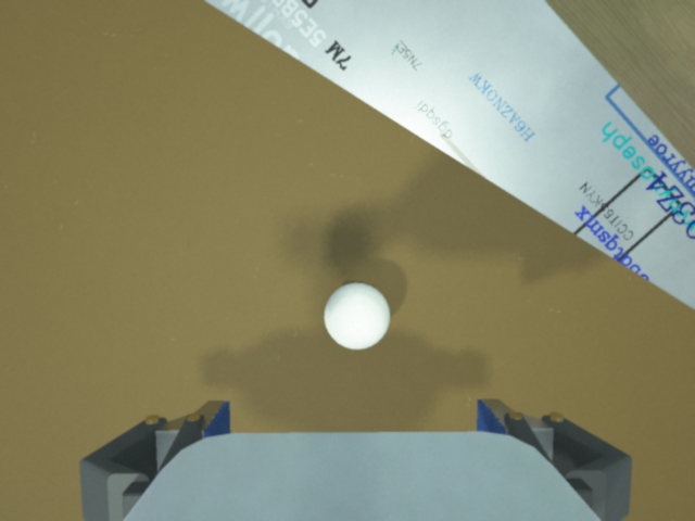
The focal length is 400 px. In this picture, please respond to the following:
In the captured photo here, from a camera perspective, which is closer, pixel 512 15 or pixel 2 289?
pixel 512 15

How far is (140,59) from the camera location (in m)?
0.25

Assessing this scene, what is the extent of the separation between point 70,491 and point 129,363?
106 millimetres

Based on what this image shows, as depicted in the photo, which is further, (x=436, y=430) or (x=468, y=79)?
(x=436, y=430)

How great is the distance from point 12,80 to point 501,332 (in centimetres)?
35.3

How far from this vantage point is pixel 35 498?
28.2 centimetres

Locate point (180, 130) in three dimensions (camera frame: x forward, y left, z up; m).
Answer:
(0.253, 0.106, 0.082)

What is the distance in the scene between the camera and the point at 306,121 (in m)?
0.25

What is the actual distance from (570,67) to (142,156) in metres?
0.27

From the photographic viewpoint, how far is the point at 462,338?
10.34 inches

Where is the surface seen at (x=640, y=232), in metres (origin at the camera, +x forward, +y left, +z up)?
(0.254, -0.187, 0.018)

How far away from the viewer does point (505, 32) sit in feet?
0.80

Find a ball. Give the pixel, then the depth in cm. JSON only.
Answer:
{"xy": [356, 316], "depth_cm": 22.2}

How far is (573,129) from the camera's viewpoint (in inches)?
9.77

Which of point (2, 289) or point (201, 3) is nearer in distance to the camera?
point (201, 3)

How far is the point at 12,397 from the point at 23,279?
3.31 inches

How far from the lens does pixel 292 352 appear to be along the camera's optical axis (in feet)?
0.87

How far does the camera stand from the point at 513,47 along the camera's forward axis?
24.4 cm
